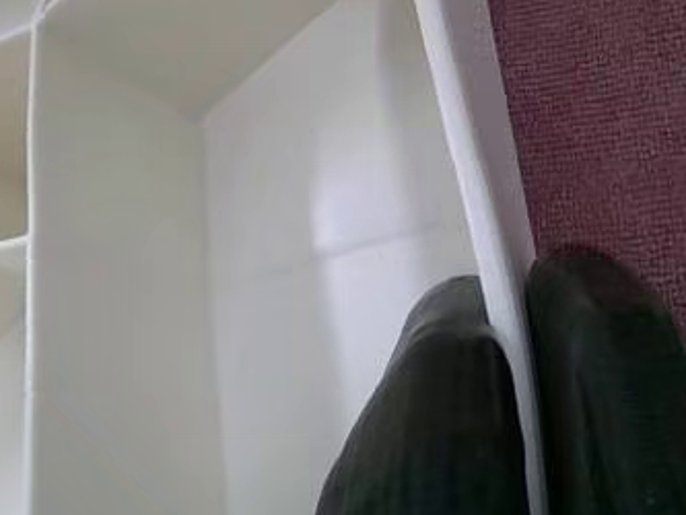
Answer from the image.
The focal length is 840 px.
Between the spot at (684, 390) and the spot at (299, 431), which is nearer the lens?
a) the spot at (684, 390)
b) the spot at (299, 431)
a
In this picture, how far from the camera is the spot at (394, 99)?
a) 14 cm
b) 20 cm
a
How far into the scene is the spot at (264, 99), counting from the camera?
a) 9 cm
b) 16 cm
b
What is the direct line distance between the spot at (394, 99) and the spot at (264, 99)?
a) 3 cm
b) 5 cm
a
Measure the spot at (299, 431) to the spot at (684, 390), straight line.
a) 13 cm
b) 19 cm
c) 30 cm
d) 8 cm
d
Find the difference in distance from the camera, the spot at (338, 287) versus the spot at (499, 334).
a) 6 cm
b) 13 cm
a
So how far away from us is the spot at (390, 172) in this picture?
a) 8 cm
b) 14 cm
b
